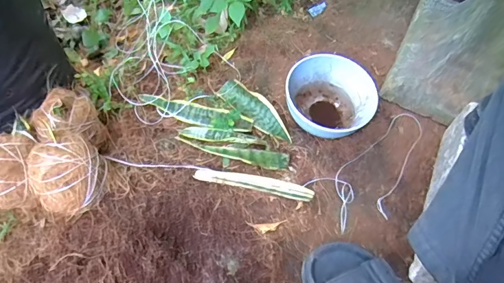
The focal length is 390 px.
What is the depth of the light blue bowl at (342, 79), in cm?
67.1
